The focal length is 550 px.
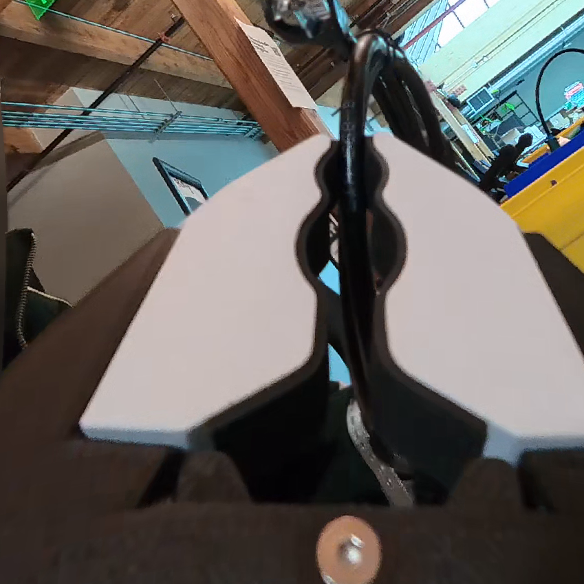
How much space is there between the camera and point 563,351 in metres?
0.075

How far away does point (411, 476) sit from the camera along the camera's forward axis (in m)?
0.339

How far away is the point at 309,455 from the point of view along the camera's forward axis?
0.373 meters

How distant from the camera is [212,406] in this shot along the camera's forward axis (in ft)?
0.240

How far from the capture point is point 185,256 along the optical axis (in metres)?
0.093

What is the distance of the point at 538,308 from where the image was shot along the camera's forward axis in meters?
0.081

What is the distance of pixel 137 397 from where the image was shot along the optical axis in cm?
7.5

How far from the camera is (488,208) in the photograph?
0.098m

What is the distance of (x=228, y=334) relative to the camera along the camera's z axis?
0.266ft
